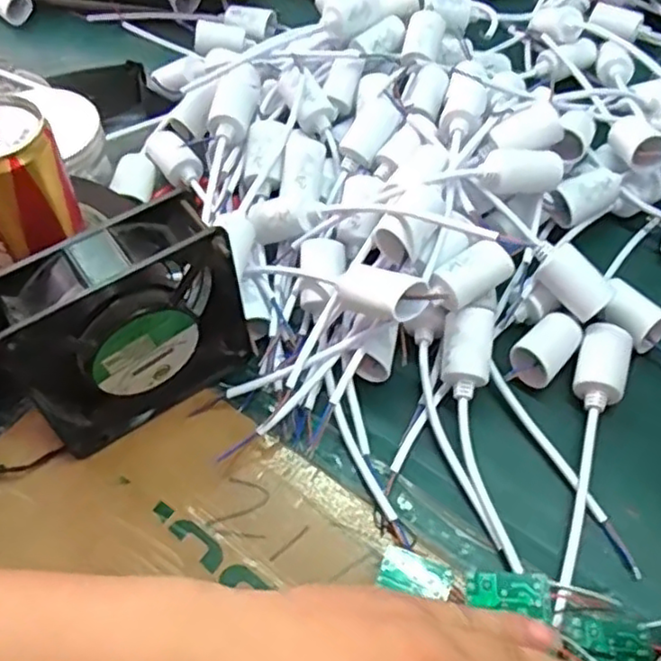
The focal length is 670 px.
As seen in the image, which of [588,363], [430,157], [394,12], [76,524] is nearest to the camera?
[76,524]

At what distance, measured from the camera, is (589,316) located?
0.409 m

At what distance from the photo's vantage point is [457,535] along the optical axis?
0.365 m

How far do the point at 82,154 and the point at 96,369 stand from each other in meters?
0.191

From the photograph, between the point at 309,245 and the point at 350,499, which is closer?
the point at 350,499

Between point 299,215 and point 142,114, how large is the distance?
0.770 feet

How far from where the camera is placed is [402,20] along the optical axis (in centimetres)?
56.5

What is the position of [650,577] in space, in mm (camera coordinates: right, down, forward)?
(166, 128, 350)

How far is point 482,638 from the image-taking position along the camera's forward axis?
26.7cm

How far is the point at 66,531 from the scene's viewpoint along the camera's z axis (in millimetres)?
367

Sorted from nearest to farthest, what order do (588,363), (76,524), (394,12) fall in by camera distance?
(76,524)
(588,363)
(394,12)

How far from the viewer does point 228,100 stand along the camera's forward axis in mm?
488

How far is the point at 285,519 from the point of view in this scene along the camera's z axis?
0.368 meters

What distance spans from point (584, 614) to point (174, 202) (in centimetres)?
29.0

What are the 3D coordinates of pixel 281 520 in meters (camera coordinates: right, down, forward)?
(-0.027, 0.104, 0.367)

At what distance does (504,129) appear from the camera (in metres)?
0.451

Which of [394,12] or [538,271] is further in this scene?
[394,12]

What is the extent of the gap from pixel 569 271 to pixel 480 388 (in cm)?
9.0

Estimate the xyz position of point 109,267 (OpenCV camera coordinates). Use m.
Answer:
(-0.105, -0.030, 0.320)

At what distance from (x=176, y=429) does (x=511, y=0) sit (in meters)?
0.557

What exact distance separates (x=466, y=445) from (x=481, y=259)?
110 millimetres

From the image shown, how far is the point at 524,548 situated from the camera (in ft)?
1.174

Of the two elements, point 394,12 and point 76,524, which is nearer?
point 76,524
